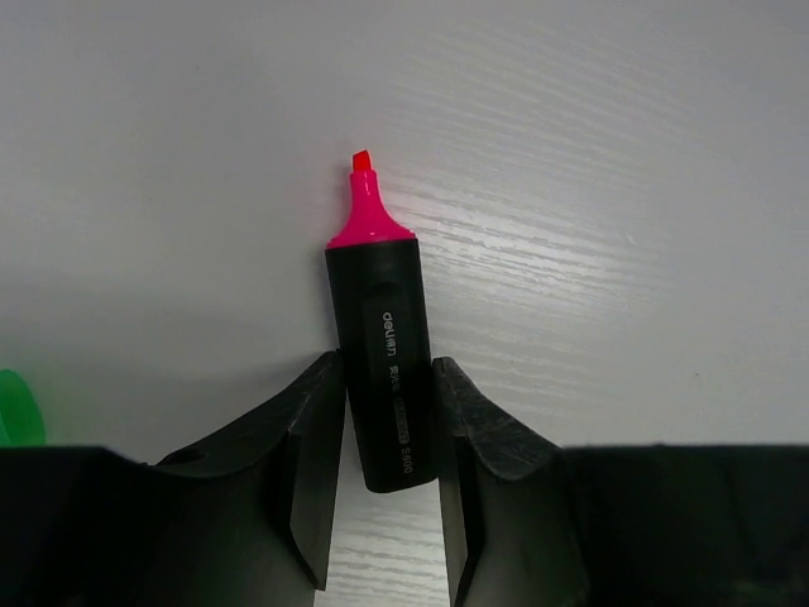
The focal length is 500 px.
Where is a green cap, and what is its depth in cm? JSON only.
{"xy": [20, 420], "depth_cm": 12.5}
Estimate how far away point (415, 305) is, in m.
0.139
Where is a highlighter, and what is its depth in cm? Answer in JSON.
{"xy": [372, 258], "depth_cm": 13.4}
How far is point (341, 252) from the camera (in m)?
0.135
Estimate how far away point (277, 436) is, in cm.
8.6
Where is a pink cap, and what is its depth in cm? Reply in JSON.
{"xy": [369, 224], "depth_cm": 13.7}
